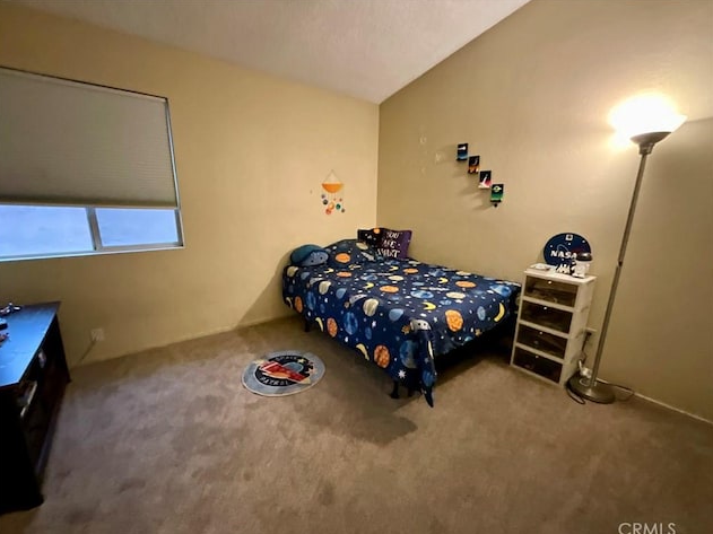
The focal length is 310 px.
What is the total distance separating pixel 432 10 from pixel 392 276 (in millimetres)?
2027

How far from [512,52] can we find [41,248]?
3792 mm

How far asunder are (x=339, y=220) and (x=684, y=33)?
2.80m

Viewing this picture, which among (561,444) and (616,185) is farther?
(616,185)

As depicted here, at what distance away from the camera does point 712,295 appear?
174 cm

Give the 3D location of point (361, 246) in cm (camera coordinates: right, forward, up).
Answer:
(5, 333, 22)

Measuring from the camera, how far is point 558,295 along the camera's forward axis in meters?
2.17

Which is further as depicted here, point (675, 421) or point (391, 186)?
point (391, 186)

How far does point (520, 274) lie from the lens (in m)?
2.57

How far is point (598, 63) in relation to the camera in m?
2.02

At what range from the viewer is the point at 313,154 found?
315 cm

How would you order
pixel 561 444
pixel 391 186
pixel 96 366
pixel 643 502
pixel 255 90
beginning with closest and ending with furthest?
pixel 643 502
pixel 561 444
pixel 96 366
pixel 255 90
pixel 391 186

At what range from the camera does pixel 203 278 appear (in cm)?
275

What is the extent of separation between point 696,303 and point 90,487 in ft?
10.8

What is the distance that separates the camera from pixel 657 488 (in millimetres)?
1388

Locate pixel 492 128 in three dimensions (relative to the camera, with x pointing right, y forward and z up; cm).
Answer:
(115, 261, 118)

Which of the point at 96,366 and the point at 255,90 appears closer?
the point at 96,366

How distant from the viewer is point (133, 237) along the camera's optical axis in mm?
2463

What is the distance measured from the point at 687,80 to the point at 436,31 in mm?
1645

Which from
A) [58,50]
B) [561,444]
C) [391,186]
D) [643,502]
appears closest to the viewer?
[643,502]

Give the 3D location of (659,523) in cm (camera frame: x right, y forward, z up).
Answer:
(123, 125, -105)

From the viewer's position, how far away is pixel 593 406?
1.92m

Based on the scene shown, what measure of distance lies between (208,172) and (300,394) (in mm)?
1963
